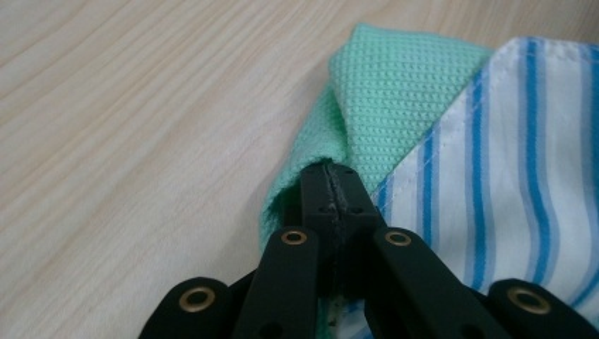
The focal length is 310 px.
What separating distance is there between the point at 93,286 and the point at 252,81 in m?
0.097

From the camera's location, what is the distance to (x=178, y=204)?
112mm

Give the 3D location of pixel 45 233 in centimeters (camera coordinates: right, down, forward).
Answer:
(-8.8, 2.3, 10.5)

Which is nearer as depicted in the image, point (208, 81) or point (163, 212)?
point (163, 212)

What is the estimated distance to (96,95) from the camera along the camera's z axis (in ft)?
0.417

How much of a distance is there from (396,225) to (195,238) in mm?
69

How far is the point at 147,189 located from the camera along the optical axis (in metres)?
0.113

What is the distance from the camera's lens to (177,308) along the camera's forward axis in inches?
2.13

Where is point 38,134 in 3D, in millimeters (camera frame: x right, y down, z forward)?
(-101, -13, 119)

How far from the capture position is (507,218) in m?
0.098

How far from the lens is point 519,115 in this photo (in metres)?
0.107

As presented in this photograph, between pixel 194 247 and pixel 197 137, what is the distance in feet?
0.143

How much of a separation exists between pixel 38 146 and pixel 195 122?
6.0 cm

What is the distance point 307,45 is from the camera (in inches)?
5.71

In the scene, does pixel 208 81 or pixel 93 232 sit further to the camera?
pixel 208 81

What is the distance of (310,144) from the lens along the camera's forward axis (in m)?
0.100

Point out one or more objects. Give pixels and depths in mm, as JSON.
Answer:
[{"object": "striped cloth", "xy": [509, 184], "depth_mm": 102}, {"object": "green cloth", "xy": [396, 91], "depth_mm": 101}]
